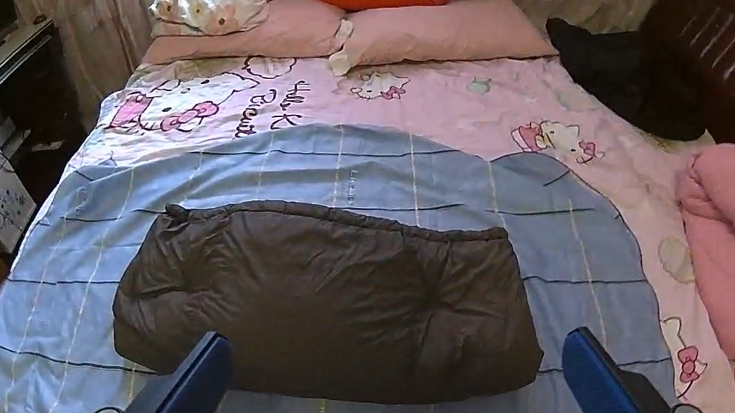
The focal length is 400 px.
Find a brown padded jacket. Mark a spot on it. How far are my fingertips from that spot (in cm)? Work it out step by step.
Where the fingertips would meet: pixel (402, 331), depth ≈ 12.9 cm
Brown padded jacket: pixel (327, 302), depth ≈ 45.0 cm
Forward = object depth - fingertip depth = 45.0 - 12.9 = 32.1 cm
Right of the fingertips ≈ -8.4 cm
Down from the fingertips ≈ 5.6 cm
Distance = √(forward² + right² + down²) = √(32.1² + (-8.4)² + 5.6²) = 33.7 cm
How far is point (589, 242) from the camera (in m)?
0.680
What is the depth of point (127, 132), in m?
0.834
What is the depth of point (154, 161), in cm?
73.4
